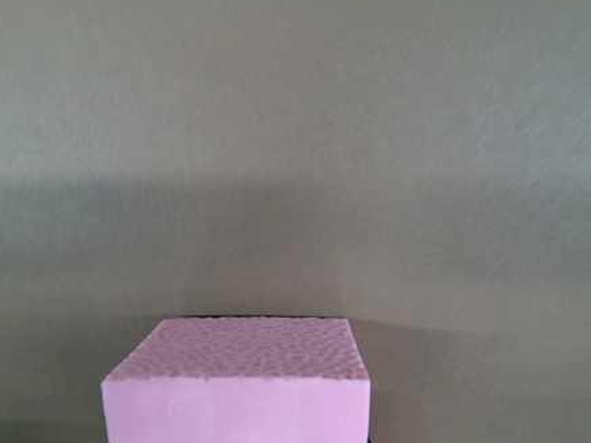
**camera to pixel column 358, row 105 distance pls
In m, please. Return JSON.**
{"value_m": 0.165}

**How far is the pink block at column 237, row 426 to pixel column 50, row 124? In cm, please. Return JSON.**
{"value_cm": 12.2}

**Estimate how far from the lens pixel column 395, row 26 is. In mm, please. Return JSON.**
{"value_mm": 163}

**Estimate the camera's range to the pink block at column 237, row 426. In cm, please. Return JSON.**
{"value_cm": 11.0}

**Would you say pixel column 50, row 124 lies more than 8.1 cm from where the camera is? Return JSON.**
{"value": true}

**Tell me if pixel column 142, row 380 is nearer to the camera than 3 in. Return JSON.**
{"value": false}

